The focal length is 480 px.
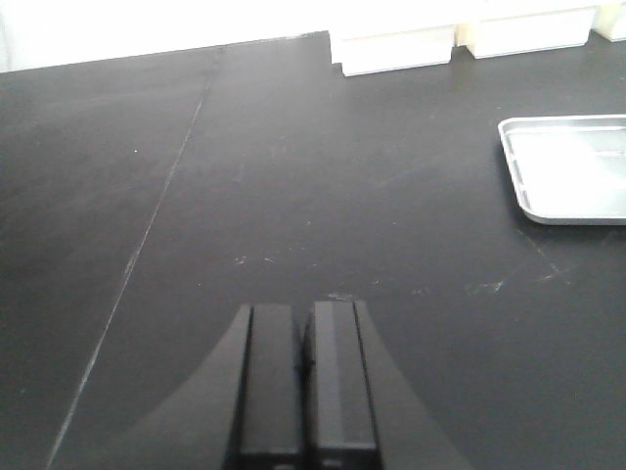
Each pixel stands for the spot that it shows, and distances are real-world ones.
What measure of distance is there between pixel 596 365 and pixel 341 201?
20.4 centimetres

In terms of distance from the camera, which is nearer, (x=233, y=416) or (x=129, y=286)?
(x=233, y=416)

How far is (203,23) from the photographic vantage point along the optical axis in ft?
2.491

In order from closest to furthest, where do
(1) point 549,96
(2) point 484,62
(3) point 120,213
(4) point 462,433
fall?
(4) point 462,433
(3) point 120,213
(1) point 549,96
(2) point 484,62

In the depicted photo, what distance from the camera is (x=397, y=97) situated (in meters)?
0.529

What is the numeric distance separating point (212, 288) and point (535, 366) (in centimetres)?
19.9

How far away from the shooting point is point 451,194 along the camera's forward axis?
0.376 metres

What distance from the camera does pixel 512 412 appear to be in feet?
0.764

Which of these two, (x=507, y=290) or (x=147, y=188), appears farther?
(x=147, y=188)

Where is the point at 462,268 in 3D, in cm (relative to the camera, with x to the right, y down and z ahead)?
(10.0, 3.4, 31.1)

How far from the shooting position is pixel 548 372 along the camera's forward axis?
247 mm

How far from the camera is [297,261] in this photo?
338 mm

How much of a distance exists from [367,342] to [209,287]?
24.6cm

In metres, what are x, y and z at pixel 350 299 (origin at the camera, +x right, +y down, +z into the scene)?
(0.028, 0.052, 0.303)

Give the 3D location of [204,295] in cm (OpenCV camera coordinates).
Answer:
(-6.7, 5.3, 32.4)

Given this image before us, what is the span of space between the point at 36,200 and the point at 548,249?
0.434 meters

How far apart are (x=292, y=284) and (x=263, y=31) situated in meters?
0.564

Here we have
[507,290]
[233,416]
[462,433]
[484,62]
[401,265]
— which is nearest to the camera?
[233,416]

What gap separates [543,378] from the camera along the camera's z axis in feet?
0.802

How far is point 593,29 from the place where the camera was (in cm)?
59.3

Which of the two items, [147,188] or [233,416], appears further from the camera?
[147,188]

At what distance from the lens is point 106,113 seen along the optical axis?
2.005 ft

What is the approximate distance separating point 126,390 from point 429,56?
1.594ft
